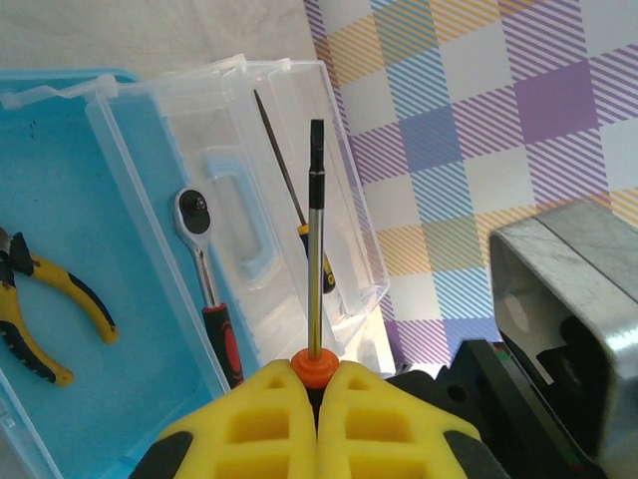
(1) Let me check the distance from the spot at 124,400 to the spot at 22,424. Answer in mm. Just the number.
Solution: 113
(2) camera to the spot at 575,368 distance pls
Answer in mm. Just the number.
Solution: 88
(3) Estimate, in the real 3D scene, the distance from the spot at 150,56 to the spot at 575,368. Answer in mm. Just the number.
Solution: 396
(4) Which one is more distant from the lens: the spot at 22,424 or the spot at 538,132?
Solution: spot at 538,132
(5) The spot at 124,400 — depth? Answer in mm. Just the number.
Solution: 294
